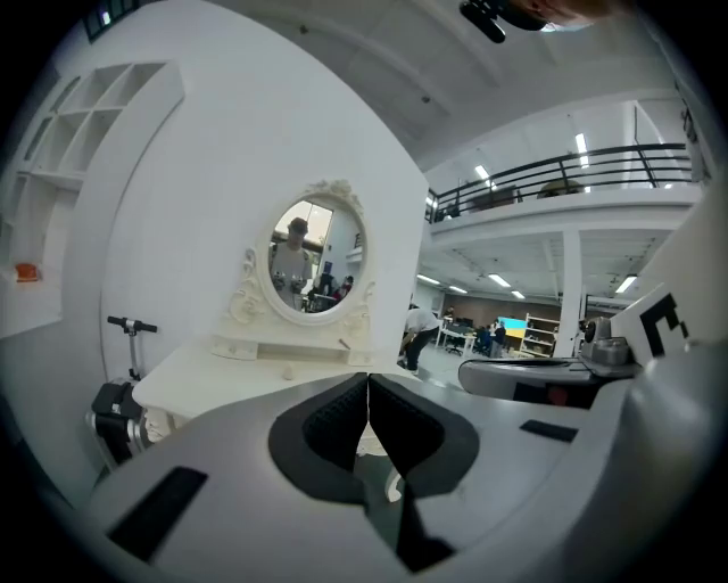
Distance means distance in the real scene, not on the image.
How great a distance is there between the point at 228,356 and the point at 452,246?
3.702 m

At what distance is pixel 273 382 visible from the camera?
47.4 centimetres

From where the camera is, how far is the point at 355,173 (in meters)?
0.811

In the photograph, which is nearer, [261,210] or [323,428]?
[323,428]

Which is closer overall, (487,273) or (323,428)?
(323,428)

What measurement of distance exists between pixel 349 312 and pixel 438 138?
4904 mm

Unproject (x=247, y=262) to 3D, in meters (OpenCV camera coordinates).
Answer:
(-0.482, -0.107, 0.614)

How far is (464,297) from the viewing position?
5.222 metres

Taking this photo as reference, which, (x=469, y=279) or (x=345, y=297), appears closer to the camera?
(x=345, y=297)

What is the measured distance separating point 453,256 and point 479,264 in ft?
3.286

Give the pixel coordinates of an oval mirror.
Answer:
(320,256)

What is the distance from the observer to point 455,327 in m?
5.184

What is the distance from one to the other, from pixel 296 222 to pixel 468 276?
517.9 cm

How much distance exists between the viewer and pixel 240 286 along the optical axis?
61.0 centimetres

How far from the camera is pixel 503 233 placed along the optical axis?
216.8 centimetres

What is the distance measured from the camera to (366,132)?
83.3 centimetres

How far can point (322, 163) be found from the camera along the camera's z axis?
723 mm

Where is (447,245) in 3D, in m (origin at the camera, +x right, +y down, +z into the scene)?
(1.631, -0.873, 3.216)
